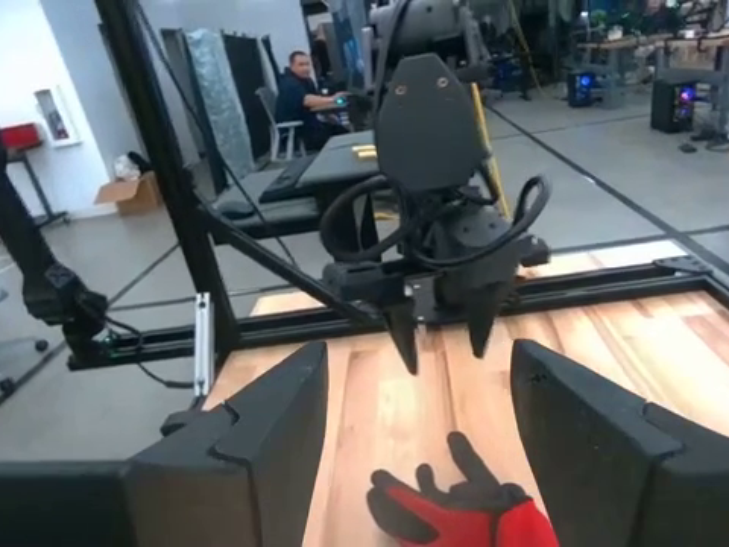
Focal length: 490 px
Give me the range from the camera to the surface at x=438, y=333. Measure in meters. Roughly is fine. Reply in plain English.

The surface at x=438, y=333 is at a depth of 0.7 metres.

distance the surface at x=517, y=363 and the glove near x=463, y=509
Measure in meters. Roughly is fine. Reply in plain English.

The estimated distance from the glove near x=463, y=509 to the surface at x=517, y=363 is 0.3 metres.

The glove near x=463, y=509 closer than 0.2 metres to the lens?

no

